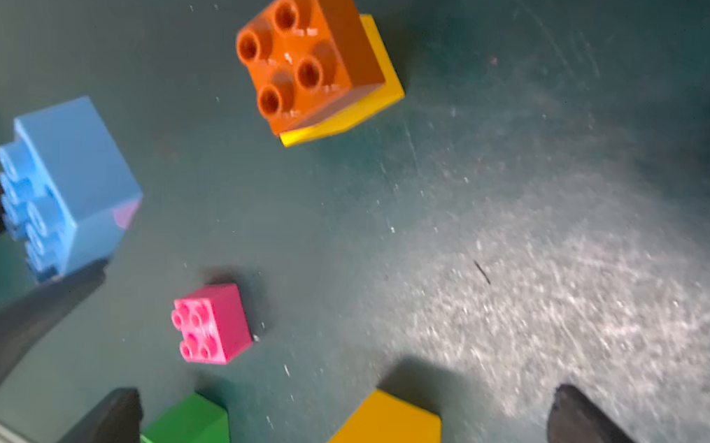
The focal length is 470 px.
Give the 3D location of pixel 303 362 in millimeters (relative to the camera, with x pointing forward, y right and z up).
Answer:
(240, -25, -62)

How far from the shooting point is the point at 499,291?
0.579ft

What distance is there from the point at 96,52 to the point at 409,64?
0.218 m

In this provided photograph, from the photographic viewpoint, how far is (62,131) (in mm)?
118

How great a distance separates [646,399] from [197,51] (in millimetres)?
226

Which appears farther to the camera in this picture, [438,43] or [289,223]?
[289,223]

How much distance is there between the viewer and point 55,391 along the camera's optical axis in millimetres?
426

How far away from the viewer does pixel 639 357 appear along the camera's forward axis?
0.157 metres

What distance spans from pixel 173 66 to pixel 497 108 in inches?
6.85

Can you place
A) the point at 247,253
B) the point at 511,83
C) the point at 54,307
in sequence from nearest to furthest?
1. the point at 54,307
2. the point at 511,83
3. the point at 247,253

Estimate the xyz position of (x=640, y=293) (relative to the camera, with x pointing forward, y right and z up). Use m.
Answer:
(0.152, 0.086, -0.019)

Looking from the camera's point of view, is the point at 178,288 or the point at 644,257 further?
the point at 178,288

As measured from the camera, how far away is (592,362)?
16.6 centimetres

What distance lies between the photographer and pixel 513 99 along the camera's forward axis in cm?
15.5

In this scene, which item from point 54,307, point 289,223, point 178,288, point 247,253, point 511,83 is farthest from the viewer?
point 178,288

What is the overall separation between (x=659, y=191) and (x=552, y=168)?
2.9 cm

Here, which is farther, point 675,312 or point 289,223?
point 289,223

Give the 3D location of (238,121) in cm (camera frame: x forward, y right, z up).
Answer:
(22.5, -5.7, 4.7)

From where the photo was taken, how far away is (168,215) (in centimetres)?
27.4

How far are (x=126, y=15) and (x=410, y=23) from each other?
182 mm

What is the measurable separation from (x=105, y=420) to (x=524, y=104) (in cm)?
13.9

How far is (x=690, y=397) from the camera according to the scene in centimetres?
15.3

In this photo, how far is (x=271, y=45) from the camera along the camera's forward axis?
129 millimetres
